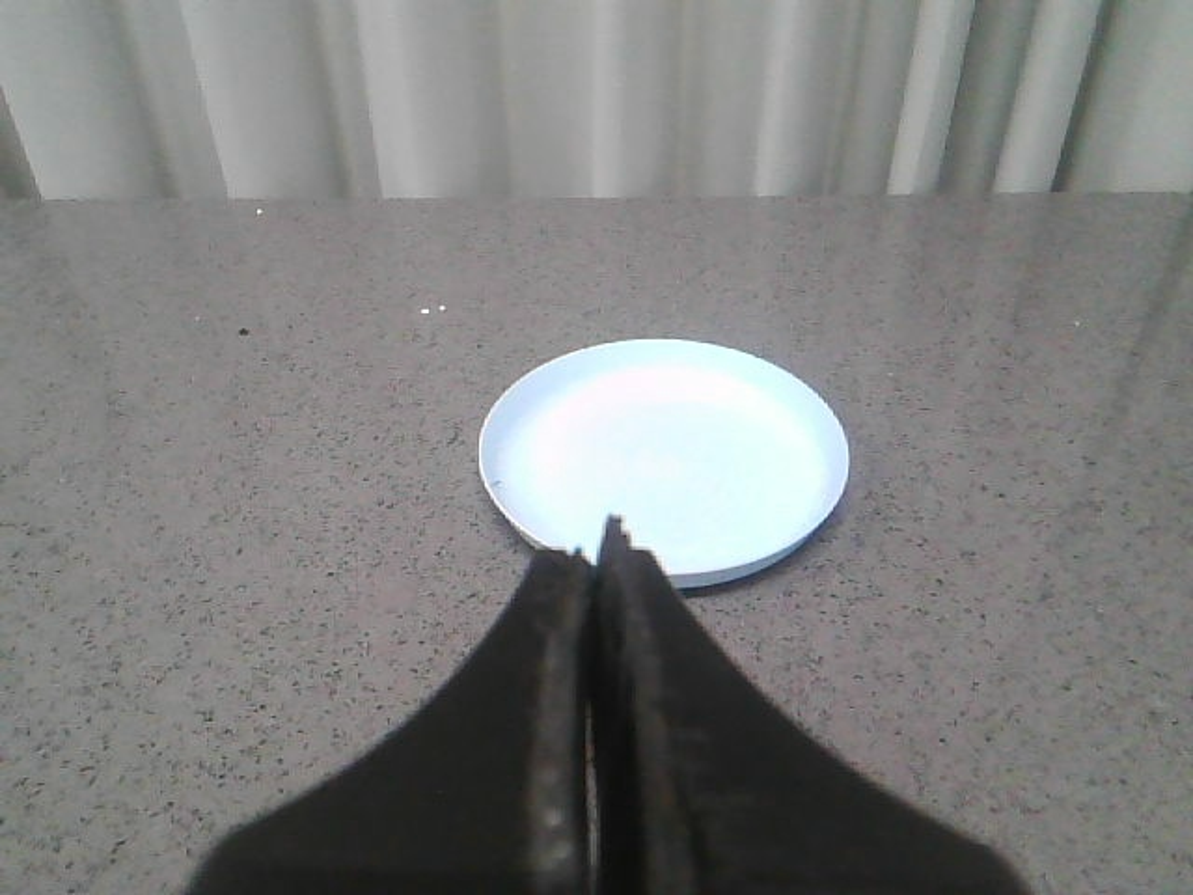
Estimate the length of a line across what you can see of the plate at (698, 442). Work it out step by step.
Actual span ≈ 18.0 cm
Edge pixels: (494, 406), (834, 505)
Span in the image = √((834 − 494)² + (505 − 406)²) = 354 px
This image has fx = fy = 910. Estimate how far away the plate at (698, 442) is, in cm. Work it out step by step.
Distance from the camera = focal length × actual span / span in the image = 910 × 18.0 / 354 = 46.3 cm
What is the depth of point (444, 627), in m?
0.39
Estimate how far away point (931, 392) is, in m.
0.52
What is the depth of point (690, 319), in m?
0.59
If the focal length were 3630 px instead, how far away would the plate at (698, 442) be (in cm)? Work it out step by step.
Distance from the camera = focal length × actual span / span in the image = 3630 × 18.0 / 354 = 184.6 cm
